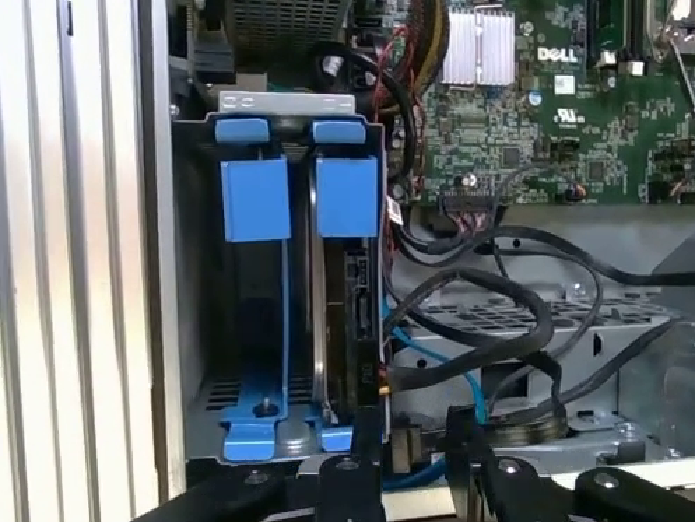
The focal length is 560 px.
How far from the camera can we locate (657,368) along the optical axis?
238 mm

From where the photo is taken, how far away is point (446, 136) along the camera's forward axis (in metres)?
0.327

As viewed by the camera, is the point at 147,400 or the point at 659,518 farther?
the point at 147,400

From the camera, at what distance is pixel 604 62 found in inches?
12.64

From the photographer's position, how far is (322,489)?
100 millimetres

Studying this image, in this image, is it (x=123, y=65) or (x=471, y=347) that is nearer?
(x=471, y=347)

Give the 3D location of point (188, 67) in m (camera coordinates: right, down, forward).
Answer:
(-0.054, -0.065, 0.189)

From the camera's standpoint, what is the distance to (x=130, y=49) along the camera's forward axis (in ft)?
1.070

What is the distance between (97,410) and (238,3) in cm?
24.3

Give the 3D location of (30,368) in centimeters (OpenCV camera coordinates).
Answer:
(-18.3, 6.2, 32.5)

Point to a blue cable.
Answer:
(478, 395)

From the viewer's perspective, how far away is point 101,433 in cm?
33.3

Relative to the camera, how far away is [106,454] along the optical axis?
13.16 inches

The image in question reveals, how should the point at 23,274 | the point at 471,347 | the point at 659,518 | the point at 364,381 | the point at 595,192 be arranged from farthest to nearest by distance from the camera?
the point at 595,192
the point at 23,274
the point at 471,347
the point at 364,381
the point at 659,518

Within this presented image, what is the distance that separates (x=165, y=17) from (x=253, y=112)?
0.122 feet

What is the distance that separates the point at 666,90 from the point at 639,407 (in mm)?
216

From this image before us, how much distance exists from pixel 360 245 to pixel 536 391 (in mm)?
127

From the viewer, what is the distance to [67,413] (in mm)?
330

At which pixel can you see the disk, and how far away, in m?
[344,298], 0.193 m
